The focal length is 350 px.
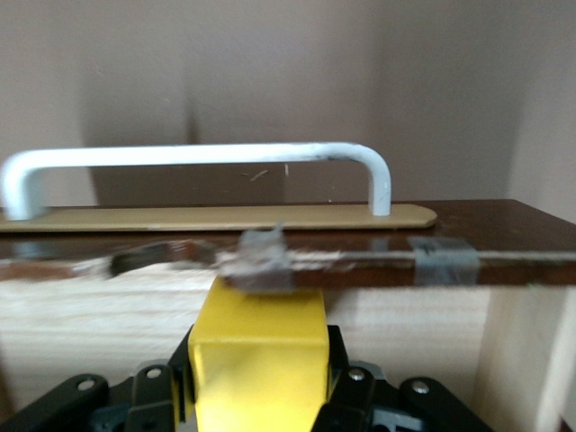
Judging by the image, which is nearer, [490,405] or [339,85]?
[490,405]

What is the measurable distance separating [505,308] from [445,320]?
0.03 meters

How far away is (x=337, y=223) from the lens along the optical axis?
0.445ft

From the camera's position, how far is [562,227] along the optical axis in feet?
0.44

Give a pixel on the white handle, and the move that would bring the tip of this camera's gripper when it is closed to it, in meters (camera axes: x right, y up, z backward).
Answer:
[193, 156], offset (-0.027, 0.084, 0.026)

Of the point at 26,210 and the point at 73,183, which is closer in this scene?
the point at 26,210

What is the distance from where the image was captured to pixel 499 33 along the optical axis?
255mm

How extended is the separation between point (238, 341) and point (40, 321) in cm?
16.3

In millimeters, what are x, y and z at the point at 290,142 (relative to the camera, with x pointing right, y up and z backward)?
(0, 62, -288)

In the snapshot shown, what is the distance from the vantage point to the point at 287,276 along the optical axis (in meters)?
0.11

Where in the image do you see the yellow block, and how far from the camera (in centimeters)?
[260, 364], 12.1 centimeters

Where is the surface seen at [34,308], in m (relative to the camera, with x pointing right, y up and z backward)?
(-0.152, -0.054, -0.206)

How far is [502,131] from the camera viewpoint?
27.7cm

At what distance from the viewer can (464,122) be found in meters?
0.28

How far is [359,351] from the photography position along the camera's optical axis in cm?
20.8

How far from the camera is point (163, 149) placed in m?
0.14

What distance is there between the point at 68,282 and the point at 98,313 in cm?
2.5

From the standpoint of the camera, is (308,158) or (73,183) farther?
(73,183)

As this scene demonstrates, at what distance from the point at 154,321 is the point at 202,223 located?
0.327ft
